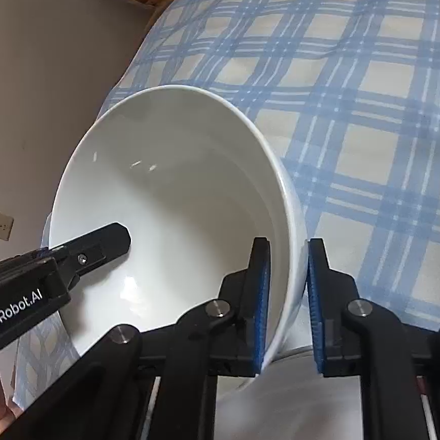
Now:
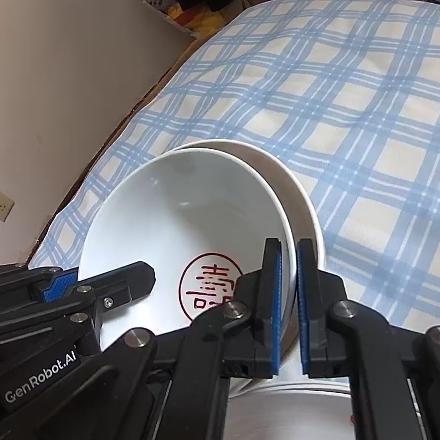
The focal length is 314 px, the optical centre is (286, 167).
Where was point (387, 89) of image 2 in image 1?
[361, 13]
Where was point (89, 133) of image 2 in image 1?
[72, 130]
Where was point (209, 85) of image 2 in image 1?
[174, 47]
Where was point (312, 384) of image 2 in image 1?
hidden
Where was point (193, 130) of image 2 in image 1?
hidden
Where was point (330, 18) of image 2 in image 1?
out of view
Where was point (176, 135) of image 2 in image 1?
hidden
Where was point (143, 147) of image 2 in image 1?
hidden
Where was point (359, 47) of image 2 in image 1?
out of view
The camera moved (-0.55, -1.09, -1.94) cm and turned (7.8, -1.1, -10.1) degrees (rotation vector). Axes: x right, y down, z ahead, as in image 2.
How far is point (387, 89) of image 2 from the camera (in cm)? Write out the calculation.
Same point in image 1: (361, 13)
Lens distortion: too large to triangulate
Depth by eye ≈ 24.2 cm
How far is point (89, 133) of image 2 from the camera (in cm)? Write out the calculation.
Same point in image 1: (72, 130)
Lens distortion: too large to triangulate
Depth by eye ≈ 94.3 cm
